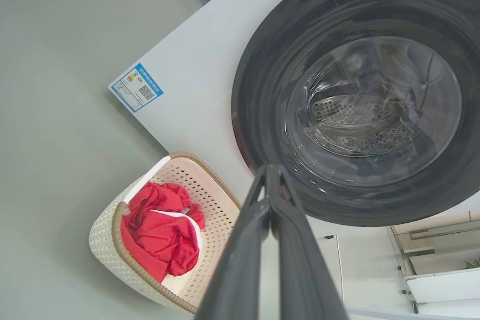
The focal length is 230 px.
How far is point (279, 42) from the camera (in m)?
0.374
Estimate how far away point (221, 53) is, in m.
0.419
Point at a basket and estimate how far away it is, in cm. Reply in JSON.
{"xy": [179, 169], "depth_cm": 48.9}
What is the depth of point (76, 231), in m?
0.407
